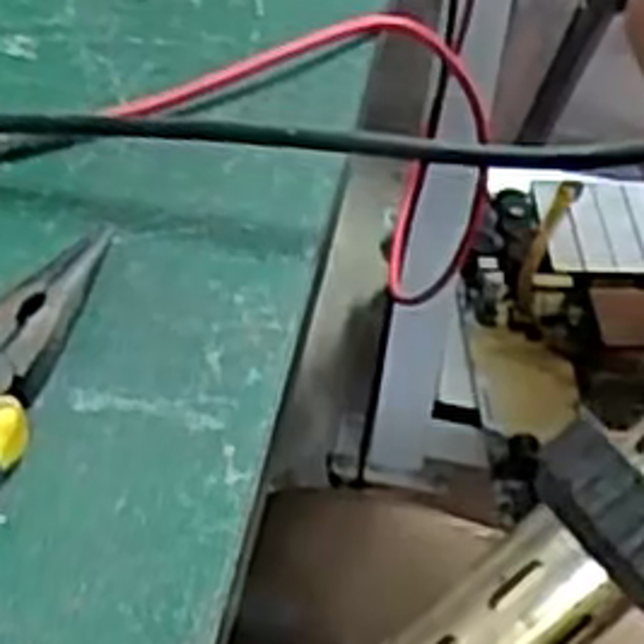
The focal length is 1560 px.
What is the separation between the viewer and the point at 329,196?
0.379m

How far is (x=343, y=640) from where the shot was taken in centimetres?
53.7

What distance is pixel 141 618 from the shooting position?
0.286 meters

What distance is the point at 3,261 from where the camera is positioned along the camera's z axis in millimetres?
356

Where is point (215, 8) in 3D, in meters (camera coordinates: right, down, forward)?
(-0.030, -0.089, 0.436)

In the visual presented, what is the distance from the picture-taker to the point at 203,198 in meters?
0.375

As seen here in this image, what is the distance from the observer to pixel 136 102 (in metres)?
0.397

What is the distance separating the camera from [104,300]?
34.8 centimetres

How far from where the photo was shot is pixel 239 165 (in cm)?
38.2

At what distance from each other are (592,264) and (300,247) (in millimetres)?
856

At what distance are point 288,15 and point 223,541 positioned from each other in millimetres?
188

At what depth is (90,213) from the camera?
1.210 feet

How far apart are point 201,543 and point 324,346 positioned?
43.77 inches

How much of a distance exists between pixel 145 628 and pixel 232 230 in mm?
113

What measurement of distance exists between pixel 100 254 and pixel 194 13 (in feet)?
0.366

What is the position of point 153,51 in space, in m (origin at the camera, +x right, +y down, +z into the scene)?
(-0.046, -0.073, 0.417)

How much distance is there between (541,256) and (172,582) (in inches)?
36.59

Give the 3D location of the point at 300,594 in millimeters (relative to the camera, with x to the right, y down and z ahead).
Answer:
(-8, 95, 551)
